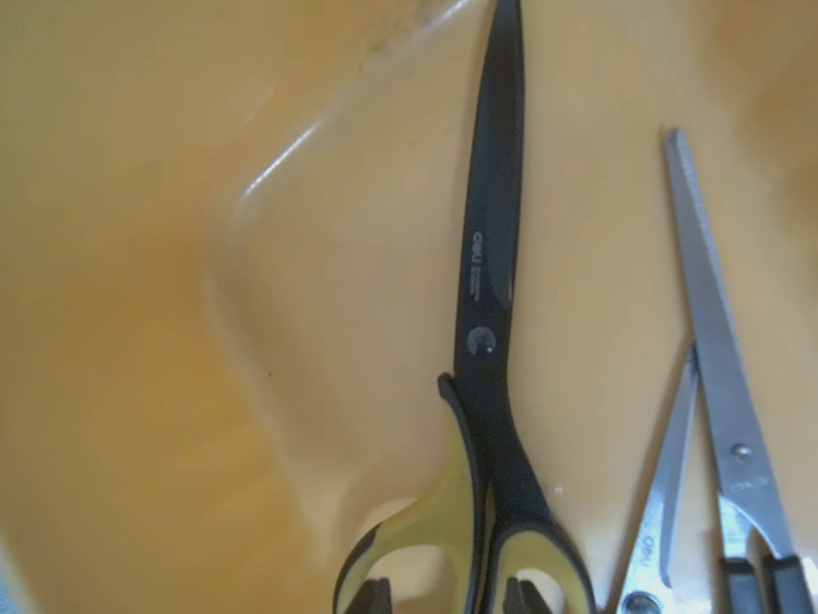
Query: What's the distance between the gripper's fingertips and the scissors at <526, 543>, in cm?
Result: About 2.0cm straight-line.
